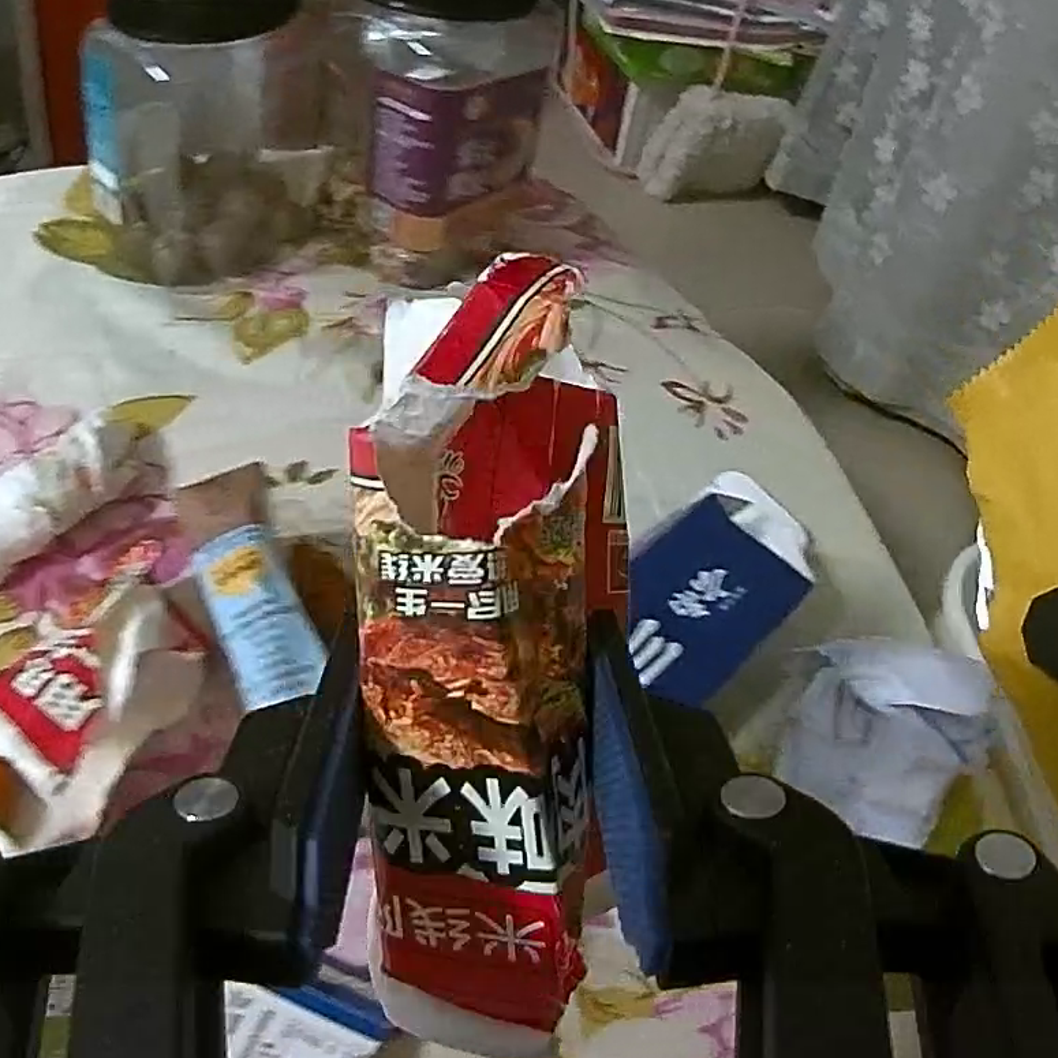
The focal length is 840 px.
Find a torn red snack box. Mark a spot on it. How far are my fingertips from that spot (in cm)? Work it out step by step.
Where the fingertips would meet: pixel (480, 652), depth ≈ 13.1 cm
Torn red snack box: pixel (485, 470), depth ≈ 10.1 cm
Ahead = object depth - fingertip depth = 10.1 - 13.1 = -3.0 cm
Right of the fingertips ≈ 0.1 cm
Down from the fingertips ≈ -3.0 cm
Total distance = √(ahead² + right² + down²) = √((-3.0)² + 0.1² + (-3.0)²) = 4.2 cm
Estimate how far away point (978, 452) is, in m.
0.187
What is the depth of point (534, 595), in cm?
10.0
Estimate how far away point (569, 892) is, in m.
0.098
